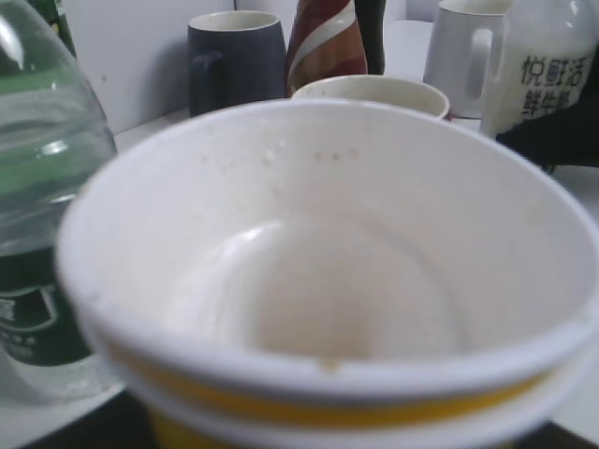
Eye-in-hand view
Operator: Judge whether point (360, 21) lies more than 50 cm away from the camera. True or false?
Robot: false
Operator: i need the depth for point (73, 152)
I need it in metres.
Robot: around 0.145 m
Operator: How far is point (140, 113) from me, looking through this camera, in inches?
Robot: around 16.4 in
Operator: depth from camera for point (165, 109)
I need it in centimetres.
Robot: around 43.7 cm
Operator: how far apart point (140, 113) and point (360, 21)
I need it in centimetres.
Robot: around 21.3 cm
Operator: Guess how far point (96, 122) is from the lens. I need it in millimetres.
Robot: around 156 mm
